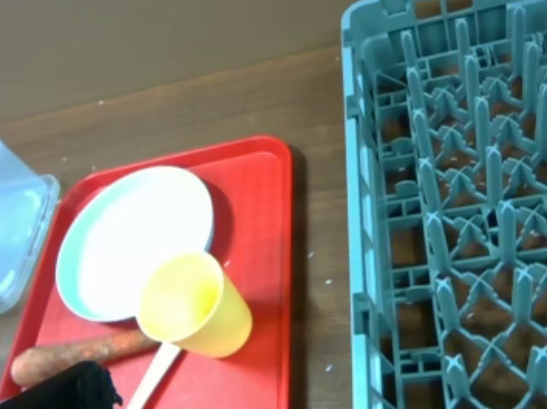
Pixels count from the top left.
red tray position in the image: <260, 375>
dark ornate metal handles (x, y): No dark ornate metal handles in view
